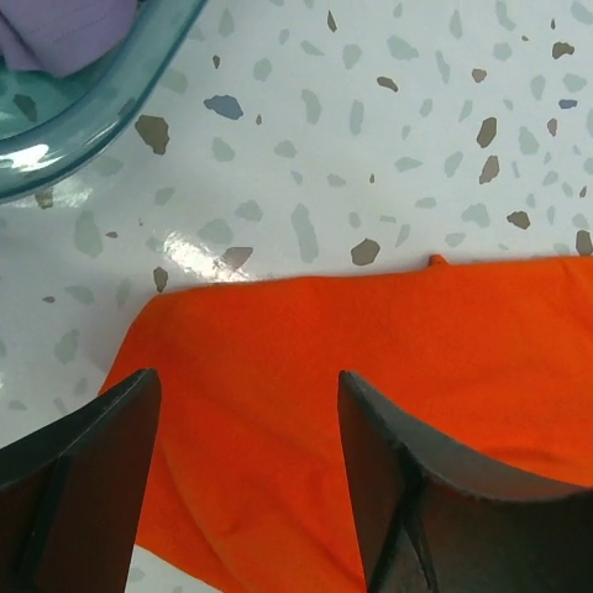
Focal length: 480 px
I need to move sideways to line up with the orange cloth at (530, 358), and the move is 0.18m to the right.
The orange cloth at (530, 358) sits 0.32m from the camera.
